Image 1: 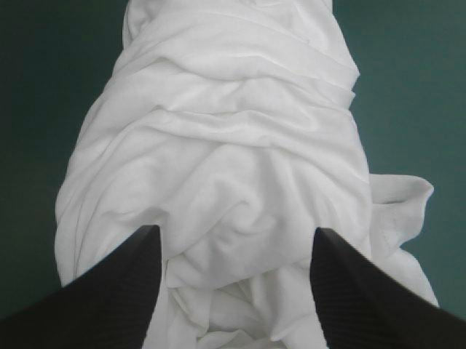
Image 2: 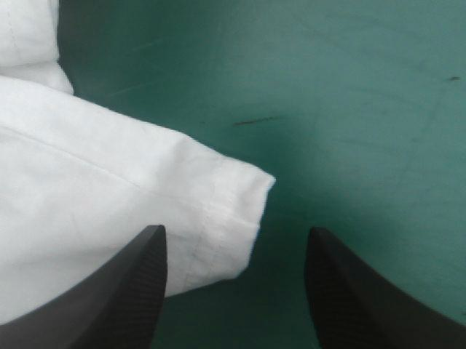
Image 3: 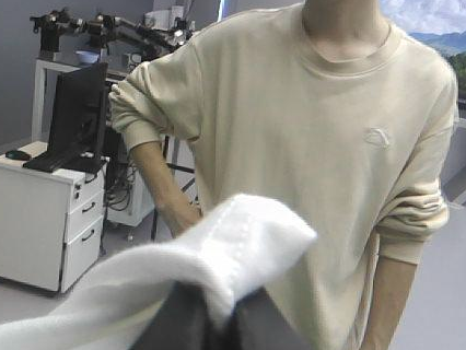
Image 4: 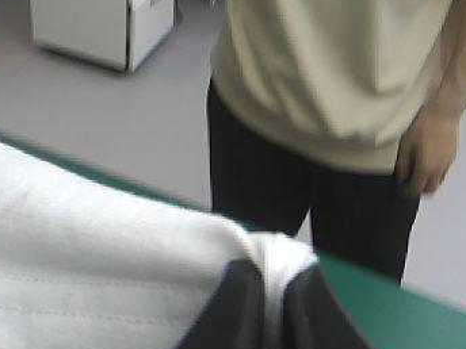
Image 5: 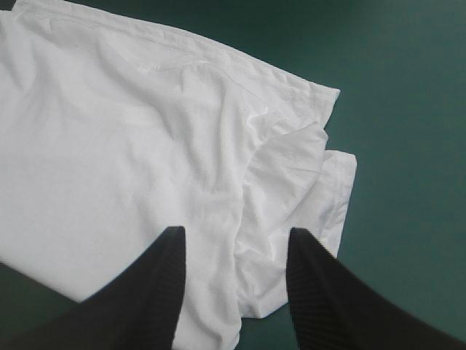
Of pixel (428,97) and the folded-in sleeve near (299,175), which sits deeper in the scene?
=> pixel (428,97)
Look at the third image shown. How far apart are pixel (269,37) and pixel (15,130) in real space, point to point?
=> 339.3 cm
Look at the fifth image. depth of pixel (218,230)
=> 33.5 cm
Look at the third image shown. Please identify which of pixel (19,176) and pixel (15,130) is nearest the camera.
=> pixel (19,176)
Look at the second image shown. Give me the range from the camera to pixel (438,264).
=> 13.6 cm
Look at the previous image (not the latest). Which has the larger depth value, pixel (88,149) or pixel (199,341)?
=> pixel (88,149)
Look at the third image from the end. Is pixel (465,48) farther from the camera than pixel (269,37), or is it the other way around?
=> pixel (465,48)
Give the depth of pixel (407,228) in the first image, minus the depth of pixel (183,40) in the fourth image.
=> -274.8 cm
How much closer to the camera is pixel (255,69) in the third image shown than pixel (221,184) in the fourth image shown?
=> 24.1 cm
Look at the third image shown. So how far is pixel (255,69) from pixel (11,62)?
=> 318.3 cm
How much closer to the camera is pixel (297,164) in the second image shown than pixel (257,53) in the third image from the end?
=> 78.1 cm
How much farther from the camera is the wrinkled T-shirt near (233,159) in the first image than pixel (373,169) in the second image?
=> 6.3 cm
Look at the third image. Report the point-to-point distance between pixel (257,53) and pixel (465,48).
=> 419.2 cm
